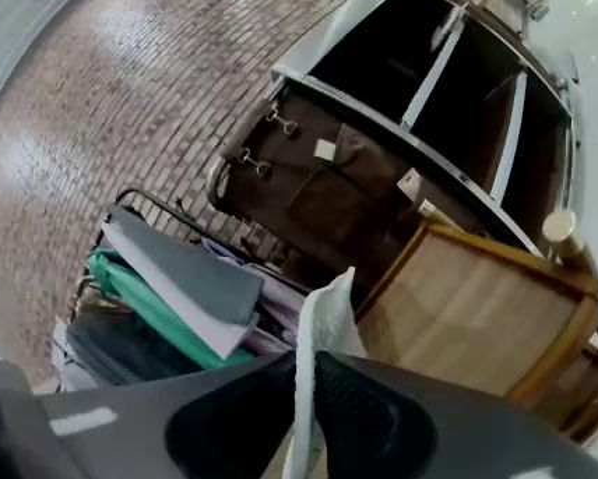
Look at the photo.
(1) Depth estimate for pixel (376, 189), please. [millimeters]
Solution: 395 millimeters
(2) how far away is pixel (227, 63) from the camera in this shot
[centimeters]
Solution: 92.8 centimeters
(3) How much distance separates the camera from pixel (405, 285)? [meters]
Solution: 0.324 meters
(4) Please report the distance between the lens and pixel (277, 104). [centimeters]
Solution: 41.3 centimeters
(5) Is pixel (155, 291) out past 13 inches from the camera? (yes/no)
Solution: Yes
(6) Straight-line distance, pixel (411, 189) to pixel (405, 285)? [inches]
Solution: 7.9 inches
